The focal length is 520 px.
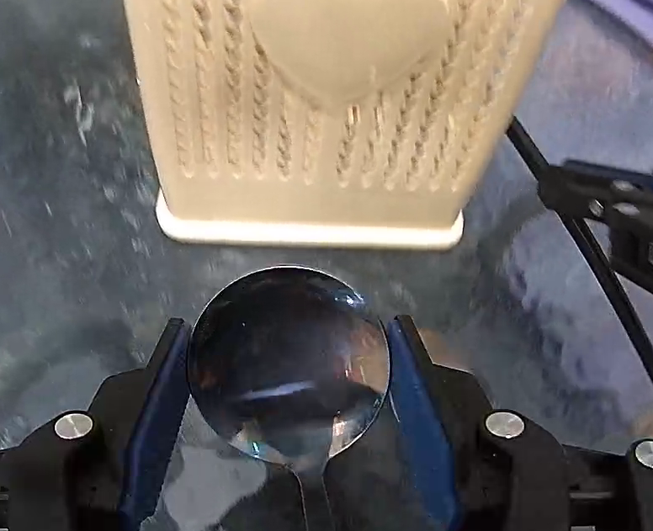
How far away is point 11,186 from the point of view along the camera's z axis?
8.50 inches

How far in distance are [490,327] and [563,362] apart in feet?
0.118

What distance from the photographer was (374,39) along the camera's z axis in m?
0.137

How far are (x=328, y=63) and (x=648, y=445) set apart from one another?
0.417ft

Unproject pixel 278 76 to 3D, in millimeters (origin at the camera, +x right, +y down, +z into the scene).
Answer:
(-14, -57, 148)

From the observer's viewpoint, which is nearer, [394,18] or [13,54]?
[394,18]

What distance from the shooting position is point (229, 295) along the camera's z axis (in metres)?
0.117

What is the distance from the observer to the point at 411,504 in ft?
0.524

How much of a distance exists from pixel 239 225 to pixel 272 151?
0.043m

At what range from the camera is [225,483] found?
157mm

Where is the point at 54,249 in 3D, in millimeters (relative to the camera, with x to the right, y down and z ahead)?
(-116, -4, 200)

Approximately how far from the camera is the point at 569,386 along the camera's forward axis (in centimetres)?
19.2

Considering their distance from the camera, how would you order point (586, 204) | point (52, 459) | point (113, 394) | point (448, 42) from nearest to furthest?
point (52, 459)
point (113, 394)
point (448, 42)
point (586, 204)

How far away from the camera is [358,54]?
0.463 ft

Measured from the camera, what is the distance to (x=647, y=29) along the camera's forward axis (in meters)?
0.599

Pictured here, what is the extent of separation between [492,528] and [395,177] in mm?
141

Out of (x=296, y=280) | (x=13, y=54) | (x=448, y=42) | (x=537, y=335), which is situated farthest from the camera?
(x=13, y=54)

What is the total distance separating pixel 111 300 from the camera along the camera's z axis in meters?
0.190

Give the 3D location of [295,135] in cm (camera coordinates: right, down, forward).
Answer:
(-1.0, -4.3, 16.9)

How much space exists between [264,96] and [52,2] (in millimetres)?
300

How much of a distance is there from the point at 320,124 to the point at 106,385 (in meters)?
0.109

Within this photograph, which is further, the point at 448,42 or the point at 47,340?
the point at 47,340

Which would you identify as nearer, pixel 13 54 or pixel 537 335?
pixel 537 335
